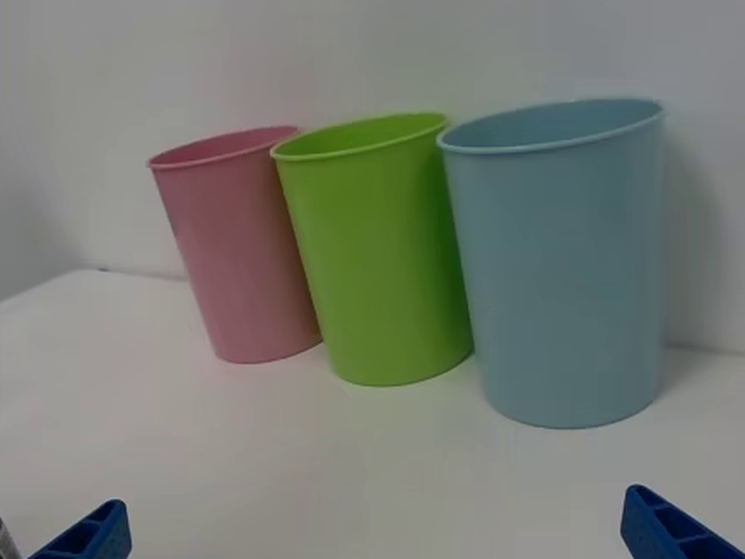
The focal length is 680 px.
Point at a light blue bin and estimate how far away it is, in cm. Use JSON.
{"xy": [559, 240], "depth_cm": 45.8}
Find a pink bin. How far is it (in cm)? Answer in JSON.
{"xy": [229, 217], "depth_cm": 66.1}
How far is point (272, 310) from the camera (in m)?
0.707
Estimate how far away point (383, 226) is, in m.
0.567
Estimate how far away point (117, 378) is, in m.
0.762
